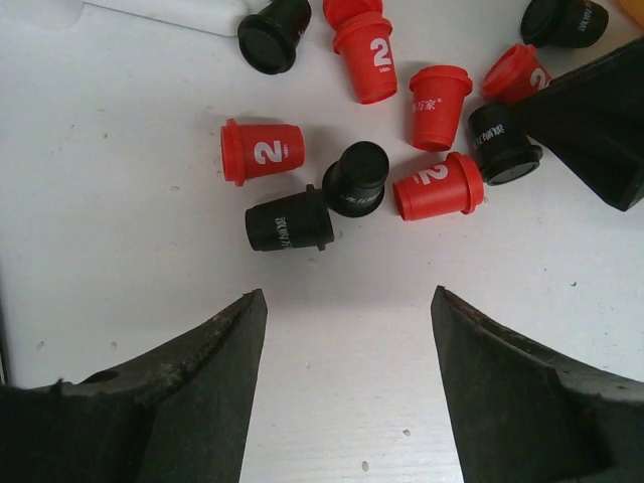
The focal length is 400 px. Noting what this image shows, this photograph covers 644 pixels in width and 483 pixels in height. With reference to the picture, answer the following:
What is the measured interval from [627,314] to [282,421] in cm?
21.9

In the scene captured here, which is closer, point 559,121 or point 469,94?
point 559,121

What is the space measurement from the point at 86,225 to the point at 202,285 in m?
0.075

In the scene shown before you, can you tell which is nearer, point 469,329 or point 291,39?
point 469,329

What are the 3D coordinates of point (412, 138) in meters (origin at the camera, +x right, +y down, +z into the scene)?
(0.053, -0.062, 0.234)

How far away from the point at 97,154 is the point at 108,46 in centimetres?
6.9

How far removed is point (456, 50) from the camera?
0.257m

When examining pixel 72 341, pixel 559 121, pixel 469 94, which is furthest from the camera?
pixel 469 94

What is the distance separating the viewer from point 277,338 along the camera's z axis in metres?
0.222

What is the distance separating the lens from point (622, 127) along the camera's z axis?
0.165m

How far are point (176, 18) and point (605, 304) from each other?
0.315 m

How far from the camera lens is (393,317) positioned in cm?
22.9

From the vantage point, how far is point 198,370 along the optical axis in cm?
8.0

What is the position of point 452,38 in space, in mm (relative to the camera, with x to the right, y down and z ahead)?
(86, -135, 259)

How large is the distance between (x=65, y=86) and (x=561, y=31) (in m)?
0.302

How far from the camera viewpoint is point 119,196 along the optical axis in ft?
0.740

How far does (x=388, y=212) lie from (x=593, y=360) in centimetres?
15.1

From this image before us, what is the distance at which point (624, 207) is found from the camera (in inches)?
6.67

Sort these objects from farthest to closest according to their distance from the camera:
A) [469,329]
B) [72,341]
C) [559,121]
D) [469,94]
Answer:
[469,94], [72,341], [559,121], [469,329]

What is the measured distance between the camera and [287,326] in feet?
0.732

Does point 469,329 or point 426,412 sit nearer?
point 469,329

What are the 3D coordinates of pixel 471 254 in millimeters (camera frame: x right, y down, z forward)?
(90, 7, 238)

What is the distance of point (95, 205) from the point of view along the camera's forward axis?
22.4cm
